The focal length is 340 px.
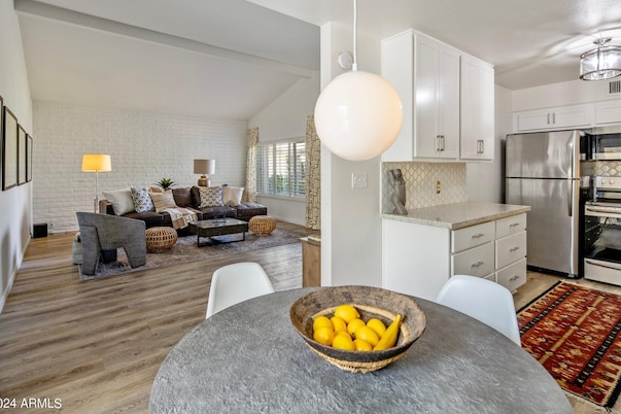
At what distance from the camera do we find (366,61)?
106 inches

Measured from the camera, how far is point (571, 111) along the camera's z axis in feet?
13.4

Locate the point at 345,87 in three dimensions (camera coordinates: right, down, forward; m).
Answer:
(0.12, -0.40, 1.14)

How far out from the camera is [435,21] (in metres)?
2.46

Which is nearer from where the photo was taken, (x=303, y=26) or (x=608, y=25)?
(x=608, y=25)

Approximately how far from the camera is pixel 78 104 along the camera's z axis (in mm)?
6877

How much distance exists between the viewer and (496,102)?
4.37m

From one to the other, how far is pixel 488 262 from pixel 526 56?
2.01m

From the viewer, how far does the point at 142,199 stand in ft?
20.2

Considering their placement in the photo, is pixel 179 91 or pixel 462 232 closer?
pixel 462 232

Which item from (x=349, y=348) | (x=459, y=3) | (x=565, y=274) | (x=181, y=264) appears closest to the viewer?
(x=349, y=348)

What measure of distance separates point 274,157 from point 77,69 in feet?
13.5

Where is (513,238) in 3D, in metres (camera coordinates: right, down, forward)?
(1.89, 0.29, 3.16)

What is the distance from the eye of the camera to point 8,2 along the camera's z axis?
3.59 m

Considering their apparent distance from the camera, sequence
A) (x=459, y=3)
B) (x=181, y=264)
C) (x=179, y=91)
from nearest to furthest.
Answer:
(x=459, y=3), (x=181, y=264), (x=179, y=91)

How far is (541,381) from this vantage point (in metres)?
0.88

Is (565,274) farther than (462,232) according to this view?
Yes

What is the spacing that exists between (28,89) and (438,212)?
673cm

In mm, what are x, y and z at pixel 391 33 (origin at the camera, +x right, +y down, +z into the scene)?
(636, -1355, 2647)

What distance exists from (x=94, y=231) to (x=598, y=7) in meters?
4.94

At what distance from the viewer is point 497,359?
98cm

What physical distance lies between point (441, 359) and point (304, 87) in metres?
6.95

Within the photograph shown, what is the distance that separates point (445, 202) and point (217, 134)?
21.6 ft
